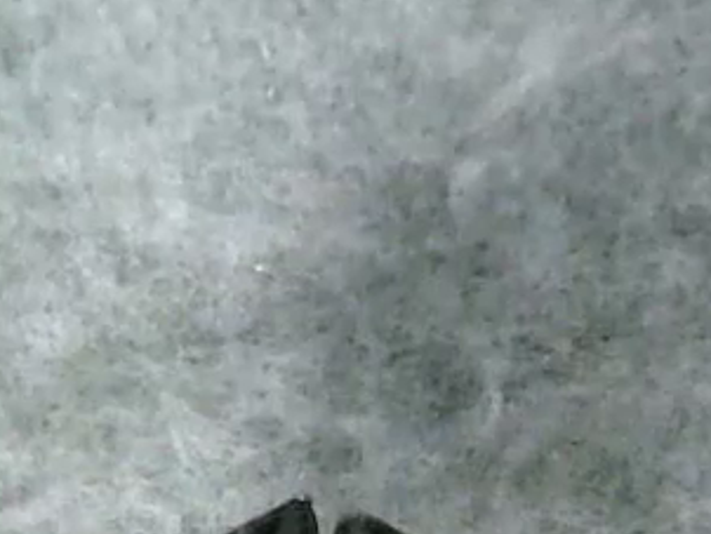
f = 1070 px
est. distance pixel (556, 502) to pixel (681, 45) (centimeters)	5.4
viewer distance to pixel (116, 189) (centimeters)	12.3
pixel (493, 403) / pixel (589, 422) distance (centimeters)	1.2
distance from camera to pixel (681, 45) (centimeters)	11.7
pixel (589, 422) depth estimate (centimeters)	12.4
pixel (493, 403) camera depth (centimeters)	12.4
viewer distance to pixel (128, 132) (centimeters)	12.2
